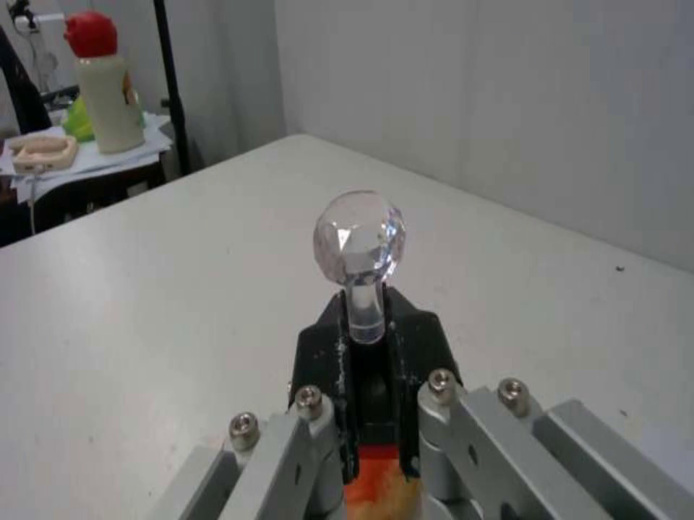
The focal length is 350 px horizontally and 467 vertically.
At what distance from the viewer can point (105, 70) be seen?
2.242 feet

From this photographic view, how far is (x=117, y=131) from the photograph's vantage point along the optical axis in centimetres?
72.2

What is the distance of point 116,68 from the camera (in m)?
0.699

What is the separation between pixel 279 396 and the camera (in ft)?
0.786
